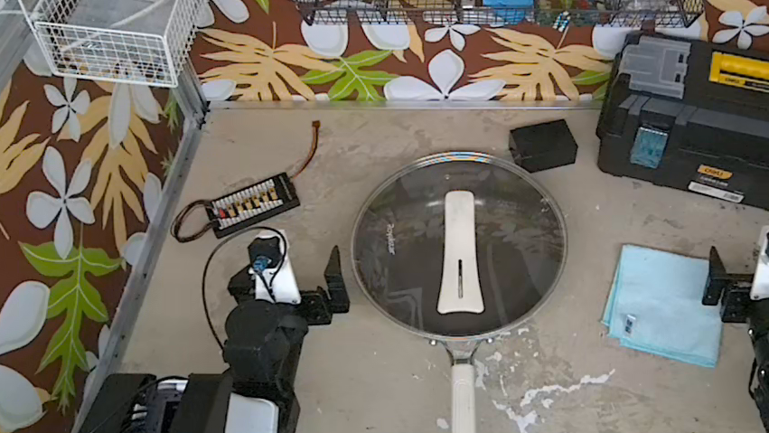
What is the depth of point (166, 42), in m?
0.777
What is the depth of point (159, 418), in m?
0.516
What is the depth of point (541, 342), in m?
0.942
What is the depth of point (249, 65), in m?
1.208
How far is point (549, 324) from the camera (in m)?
0.953
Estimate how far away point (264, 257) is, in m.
0.754
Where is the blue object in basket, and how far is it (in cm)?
(510, 3), 96.4 cm
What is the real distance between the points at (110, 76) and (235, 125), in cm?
41.8
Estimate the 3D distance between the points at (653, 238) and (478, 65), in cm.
44.1
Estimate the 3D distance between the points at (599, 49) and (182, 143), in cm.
78.7
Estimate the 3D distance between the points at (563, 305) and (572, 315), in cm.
1.9
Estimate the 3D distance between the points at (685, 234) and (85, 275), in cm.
89.5
